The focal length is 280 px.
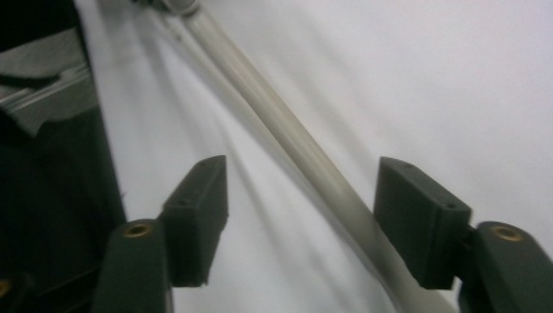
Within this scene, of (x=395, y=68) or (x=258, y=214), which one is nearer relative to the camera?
(x=258, y=214)

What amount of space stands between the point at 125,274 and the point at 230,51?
0.24 meters

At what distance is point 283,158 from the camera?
0.21m

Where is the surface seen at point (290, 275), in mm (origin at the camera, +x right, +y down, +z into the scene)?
(9, 75, 178)

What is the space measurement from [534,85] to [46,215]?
0.42 m

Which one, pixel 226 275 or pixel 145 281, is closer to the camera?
pixel 145 281

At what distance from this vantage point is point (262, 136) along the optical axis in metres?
0.23

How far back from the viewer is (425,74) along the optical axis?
22.9 centimetres

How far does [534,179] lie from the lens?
7.19 inches

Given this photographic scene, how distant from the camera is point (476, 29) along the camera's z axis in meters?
0.24

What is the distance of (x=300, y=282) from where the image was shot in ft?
0.58

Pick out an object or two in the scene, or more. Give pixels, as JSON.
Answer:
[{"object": "hanger bar", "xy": [294, 142]}]

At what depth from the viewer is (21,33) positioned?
1341 millimetres

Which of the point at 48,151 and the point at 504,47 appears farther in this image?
the point at 48,151

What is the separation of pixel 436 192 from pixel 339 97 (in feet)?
0.53

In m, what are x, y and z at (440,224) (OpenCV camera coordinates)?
(0.042, 0.017, 0.072)

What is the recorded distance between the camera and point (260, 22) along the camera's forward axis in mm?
283

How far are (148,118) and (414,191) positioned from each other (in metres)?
0.23
